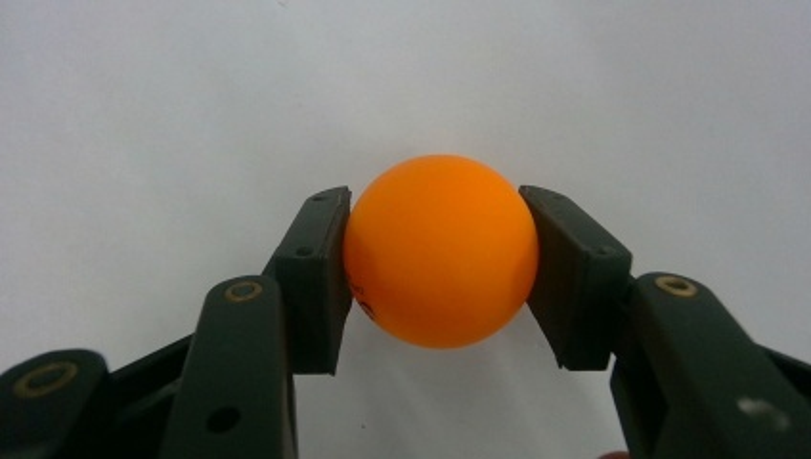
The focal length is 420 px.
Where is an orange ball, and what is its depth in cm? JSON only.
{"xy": [440, 240], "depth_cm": 8.3}
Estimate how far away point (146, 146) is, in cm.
13.8
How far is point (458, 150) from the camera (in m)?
0.131
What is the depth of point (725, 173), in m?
0.125
